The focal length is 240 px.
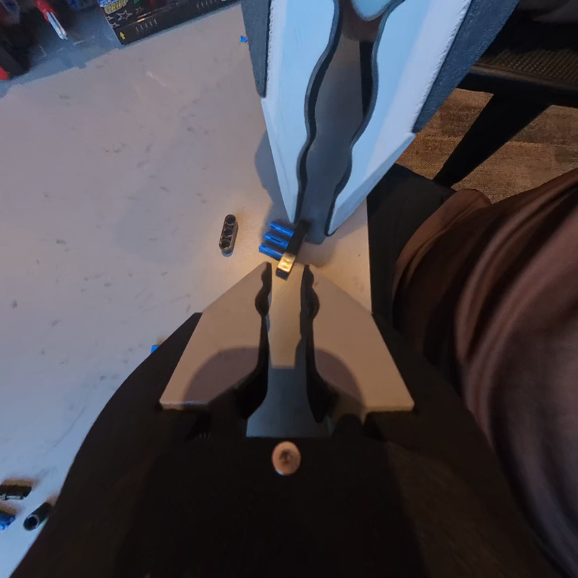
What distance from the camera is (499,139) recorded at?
0.952ft

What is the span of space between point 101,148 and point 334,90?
163 millimetres

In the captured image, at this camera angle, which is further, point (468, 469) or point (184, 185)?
point (184, 185)

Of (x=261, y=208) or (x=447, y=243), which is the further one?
(x=447, y=243)

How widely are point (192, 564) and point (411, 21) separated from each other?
0.153 metres

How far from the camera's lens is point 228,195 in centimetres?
15.9

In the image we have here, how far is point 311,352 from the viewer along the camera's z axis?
0.079 meters

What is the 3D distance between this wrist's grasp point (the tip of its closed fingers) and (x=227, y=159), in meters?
0.083

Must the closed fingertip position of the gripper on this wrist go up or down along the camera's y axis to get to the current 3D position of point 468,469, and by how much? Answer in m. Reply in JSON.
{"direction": "down", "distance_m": 0.053}

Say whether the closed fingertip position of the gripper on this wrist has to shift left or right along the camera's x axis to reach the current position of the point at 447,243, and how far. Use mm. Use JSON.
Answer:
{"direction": "right", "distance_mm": 148}

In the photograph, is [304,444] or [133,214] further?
[133,214]

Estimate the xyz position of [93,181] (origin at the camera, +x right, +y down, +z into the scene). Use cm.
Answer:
(-12.3, -6.7, 15.2)

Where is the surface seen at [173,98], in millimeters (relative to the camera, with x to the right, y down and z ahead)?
(-78, -129, 164)

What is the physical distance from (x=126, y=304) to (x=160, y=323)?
0.076 feet

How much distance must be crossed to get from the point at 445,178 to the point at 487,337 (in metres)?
0.335

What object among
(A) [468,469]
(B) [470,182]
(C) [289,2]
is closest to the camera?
(A) [468,469]

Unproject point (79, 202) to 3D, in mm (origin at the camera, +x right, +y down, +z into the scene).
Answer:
(-129, -54, 150)

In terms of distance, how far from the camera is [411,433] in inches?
2.26

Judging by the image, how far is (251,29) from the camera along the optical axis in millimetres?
95

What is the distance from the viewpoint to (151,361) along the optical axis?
7.5 centimetres

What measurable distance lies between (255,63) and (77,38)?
0.160 meters

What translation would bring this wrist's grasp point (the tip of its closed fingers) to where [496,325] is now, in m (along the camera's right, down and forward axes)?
(0.133, 0.039, 0.003)

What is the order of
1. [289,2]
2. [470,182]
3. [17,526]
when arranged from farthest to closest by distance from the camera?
[470,182] > [17,526] > [289,2]

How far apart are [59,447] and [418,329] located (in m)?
0.255

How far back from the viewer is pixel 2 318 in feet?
0.450

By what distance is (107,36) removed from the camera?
0.165 meters

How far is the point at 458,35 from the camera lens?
83mm
